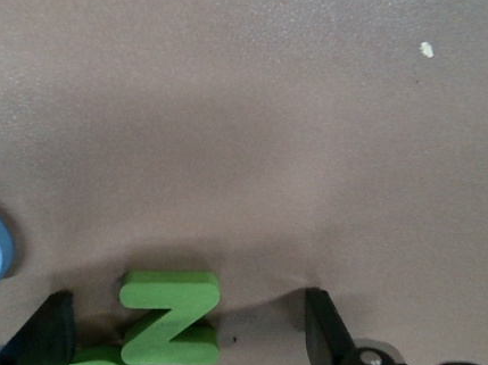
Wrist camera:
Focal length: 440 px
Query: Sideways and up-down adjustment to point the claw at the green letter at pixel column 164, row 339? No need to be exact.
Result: 7mm left and 1mm down.
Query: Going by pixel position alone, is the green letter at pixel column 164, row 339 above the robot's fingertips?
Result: No.
